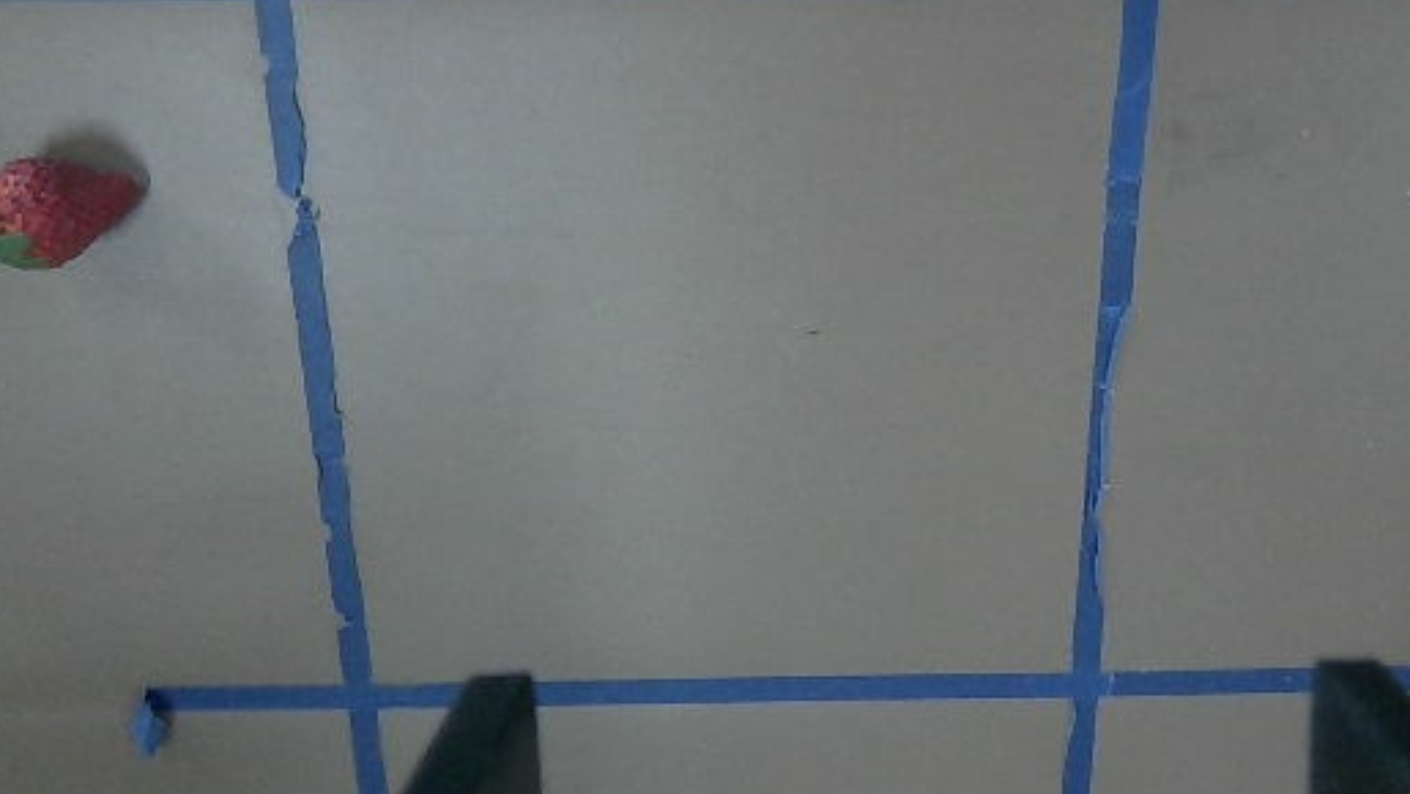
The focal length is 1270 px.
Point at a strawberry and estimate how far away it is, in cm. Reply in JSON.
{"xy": [45, 206], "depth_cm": 34.4}
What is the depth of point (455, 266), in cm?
37.9
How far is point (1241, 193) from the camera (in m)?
0.378
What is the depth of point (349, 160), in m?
0.368
